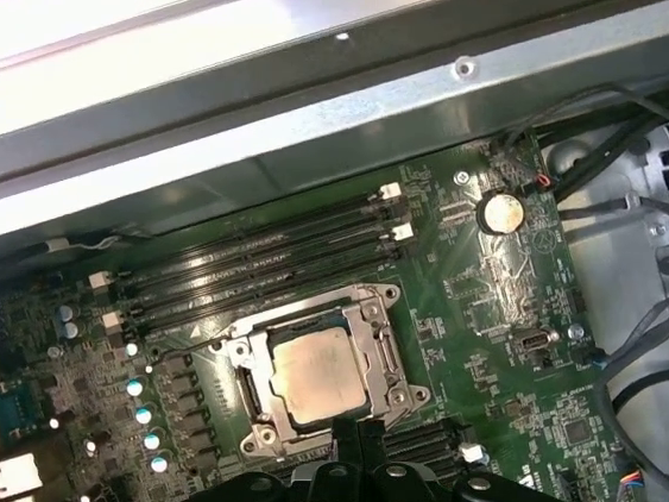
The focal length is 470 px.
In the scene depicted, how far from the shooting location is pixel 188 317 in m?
0.242

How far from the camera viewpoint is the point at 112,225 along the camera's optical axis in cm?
20.7

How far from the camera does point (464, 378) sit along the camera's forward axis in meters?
0.247

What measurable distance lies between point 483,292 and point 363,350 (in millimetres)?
70

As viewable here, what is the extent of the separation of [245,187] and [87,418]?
0.510 ft

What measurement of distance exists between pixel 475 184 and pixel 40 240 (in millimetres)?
203

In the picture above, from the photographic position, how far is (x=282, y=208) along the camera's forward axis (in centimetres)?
24.2

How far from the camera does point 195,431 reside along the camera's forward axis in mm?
241

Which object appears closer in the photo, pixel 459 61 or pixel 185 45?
pixel 459 61

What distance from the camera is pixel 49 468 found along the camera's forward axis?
222 millimetres

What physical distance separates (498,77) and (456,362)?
18.0cm

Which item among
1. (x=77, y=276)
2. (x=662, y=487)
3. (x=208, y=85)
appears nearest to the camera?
(x=208, y=85)

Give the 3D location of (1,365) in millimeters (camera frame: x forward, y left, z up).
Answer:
(224, 162, -56)

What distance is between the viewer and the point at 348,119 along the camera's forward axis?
0.313 feet

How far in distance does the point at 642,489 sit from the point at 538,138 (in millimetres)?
203

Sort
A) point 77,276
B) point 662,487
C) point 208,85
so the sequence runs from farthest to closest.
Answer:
1. point 662,487
2. point 77,276
3. point 208,85

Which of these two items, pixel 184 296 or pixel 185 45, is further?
pixel 185 45

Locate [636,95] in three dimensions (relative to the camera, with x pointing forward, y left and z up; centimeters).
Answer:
(21.9, -13.9, 7.2)

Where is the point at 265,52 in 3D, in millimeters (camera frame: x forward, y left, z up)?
(93, 14, 39)

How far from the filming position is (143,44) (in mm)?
264

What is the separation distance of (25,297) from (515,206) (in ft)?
0.843

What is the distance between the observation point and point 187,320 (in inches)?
9.53

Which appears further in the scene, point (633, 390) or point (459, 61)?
point (633, 390)
